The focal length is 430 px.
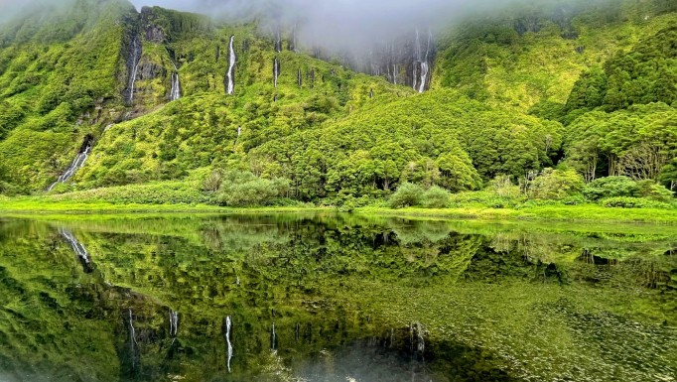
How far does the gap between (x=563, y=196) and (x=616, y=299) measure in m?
57.6

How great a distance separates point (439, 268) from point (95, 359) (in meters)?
20.7

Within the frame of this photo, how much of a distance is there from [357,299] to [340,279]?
459 cm

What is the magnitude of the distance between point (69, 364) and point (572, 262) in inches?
1192

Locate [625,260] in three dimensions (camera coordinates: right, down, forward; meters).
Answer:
(20.97, 5.07, 31.16)

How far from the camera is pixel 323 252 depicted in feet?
117

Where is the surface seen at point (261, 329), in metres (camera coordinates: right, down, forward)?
(-2.99, 5.40, 16.59)

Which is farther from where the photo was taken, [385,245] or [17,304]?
[385,245]

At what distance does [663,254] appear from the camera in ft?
110

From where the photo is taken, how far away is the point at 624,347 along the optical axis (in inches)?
570

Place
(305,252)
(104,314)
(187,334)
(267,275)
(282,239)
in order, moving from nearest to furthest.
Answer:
(187,334)
(104,314)
(267,275)
(305,252)
(282,239)

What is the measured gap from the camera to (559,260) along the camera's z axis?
31141mm

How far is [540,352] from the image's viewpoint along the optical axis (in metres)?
14.1

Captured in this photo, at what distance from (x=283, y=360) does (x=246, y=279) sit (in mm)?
12300

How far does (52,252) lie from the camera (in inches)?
1453

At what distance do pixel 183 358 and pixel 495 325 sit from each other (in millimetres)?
11644

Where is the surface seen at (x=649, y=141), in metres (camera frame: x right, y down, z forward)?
(56.44, -9.00, 77.44)

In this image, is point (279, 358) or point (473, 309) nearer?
point (279, 358)

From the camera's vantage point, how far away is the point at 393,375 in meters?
13.0

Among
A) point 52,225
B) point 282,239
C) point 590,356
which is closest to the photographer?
point 590,356

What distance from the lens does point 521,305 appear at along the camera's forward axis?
65.1 feet

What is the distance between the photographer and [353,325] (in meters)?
17.0

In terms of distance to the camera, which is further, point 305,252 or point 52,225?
point 52,225
